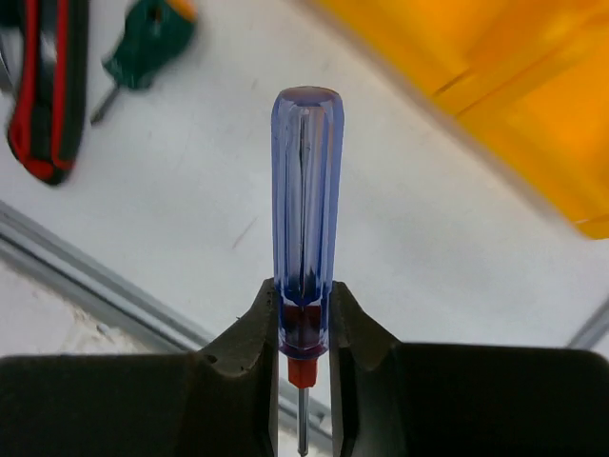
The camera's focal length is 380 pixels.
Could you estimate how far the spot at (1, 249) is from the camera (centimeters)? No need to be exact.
27 centimeters
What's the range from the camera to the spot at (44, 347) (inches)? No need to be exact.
12 inches
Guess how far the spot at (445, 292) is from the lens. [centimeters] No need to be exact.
28 centimeters
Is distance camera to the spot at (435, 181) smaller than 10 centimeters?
No
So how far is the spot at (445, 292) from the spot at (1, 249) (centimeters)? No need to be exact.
33 centimeters
